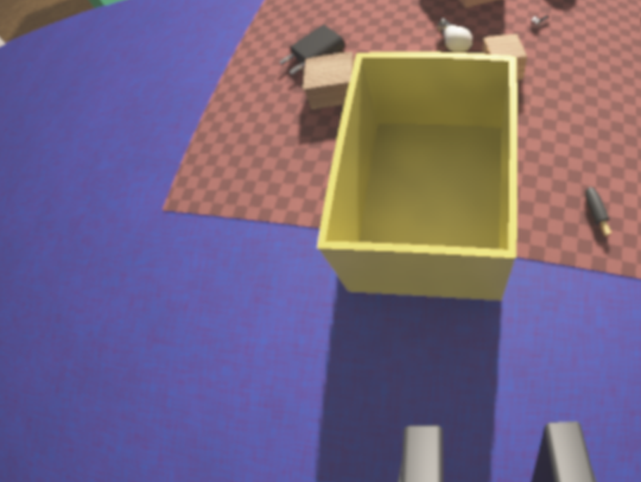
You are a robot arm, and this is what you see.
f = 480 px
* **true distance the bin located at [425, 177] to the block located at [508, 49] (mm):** 128
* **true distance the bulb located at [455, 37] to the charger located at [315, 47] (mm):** 121
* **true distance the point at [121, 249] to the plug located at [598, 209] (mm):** 379
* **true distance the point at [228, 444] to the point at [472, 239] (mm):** 219
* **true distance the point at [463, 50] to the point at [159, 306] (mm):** 322
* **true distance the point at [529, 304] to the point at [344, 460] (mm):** 158
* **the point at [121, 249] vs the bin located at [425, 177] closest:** bin located at [425, 177]
